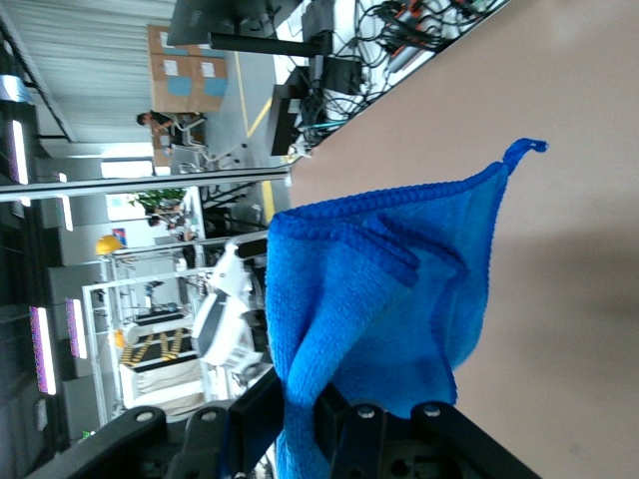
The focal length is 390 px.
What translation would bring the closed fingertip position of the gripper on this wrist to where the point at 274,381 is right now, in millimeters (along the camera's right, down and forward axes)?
(-6, -10, -28)

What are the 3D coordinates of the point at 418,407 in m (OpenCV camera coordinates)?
(0.026, 0.045, 0.104)

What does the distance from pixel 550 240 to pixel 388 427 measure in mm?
559

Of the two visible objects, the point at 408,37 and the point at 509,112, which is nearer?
the point at 509,112

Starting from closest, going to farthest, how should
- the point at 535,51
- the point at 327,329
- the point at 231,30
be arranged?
the point at 327,329 → the point at 535,51 → the point at 231,30

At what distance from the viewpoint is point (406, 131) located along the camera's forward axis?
82.9 centimetres

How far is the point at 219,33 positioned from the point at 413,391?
1.08 m

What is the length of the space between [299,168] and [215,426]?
133.0 centimetres

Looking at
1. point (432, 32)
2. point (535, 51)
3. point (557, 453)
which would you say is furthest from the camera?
point (432, 32)

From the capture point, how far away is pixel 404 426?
0.11 meters

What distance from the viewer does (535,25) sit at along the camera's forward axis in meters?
0.55

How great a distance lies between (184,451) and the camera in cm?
9.1

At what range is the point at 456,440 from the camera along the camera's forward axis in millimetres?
91

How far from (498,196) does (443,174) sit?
25.43 inches

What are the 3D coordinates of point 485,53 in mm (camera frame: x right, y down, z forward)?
(267, -307, 625)

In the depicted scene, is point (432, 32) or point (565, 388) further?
point (432, 32)

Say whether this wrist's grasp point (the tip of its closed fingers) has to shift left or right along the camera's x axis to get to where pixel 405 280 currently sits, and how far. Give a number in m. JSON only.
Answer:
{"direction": "right", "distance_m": 0.036}

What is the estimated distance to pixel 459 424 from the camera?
96mm

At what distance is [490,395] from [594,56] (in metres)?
0.56

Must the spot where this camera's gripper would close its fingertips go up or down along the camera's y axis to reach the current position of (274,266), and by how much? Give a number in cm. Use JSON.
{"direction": "up", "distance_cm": 5.2}

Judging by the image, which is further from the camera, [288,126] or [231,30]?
[288,126]

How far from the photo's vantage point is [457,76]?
0.69 meters

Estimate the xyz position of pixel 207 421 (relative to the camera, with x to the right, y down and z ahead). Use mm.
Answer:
(-32, 50, 107)

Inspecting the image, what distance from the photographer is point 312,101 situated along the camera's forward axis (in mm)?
1101

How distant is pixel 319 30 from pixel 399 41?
388 millimetres

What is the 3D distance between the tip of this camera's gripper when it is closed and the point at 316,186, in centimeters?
115.0

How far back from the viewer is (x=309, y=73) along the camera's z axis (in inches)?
43.81
